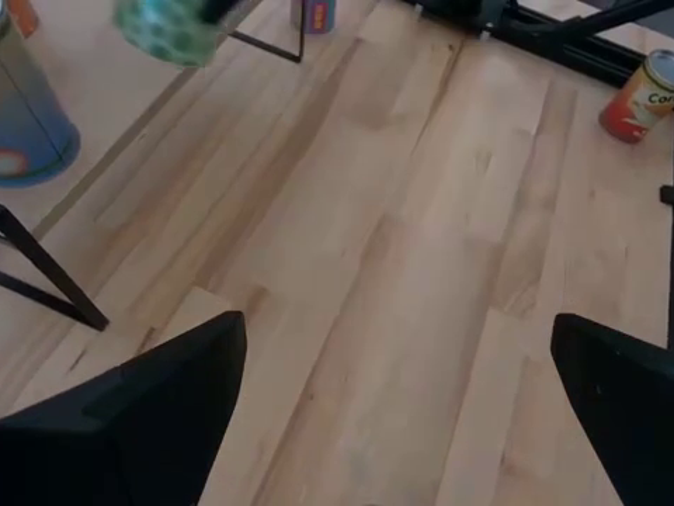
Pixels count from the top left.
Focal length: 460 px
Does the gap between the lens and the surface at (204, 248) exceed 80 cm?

No.

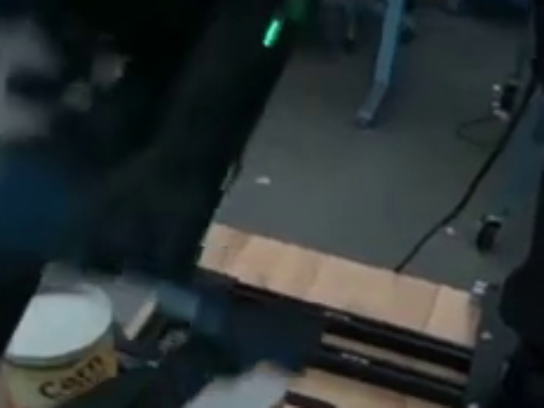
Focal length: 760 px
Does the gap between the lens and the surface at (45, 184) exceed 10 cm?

Yes.

